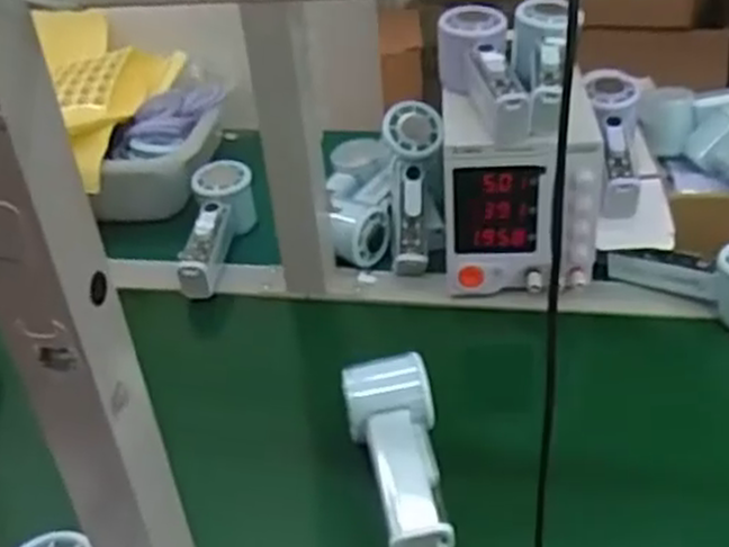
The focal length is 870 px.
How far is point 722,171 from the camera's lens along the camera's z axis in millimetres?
829

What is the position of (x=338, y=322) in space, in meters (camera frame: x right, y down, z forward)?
(-0.025, 0.046, 0.823)

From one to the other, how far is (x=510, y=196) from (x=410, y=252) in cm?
12.1

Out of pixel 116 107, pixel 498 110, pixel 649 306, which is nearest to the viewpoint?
pixel 498 110

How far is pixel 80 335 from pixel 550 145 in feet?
1.41

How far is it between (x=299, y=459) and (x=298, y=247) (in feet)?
0.84

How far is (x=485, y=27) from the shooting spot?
738 millimetres

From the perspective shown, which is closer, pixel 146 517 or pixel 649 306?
pixel 146 517

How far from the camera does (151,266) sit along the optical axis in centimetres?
78.4

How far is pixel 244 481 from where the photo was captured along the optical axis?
89.9cm

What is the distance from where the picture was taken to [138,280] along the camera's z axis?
78.3 centimetres

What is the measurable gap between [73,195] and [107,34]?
777mm

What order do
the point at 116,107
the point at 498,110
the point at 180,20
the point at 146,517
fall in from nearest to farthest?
the point at 146,517
the point at 498,110
the point at 116,107
the point at 180,20

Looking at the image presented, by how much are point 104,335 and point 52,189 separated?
0.08 m

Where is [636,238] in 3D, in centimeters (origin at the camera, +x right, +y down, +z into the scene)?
(23.8, -3.1, 75.1)

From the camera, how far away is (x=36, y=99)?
1.124 feet

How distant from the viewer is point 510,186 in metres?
0.70

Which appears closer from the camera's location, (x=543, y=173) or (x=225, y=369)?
(x=543, y=173)

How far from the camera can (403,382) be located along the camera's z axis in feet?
2.02

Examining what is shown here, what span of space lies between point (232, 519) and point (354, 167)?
1.262 ft

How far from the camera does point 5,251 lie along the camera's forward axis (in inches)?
14.21

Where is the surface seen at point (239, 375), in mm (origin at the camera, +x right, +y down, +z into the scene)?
(-124, 101, 867)

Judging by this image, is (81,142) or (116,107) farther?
(116,107)
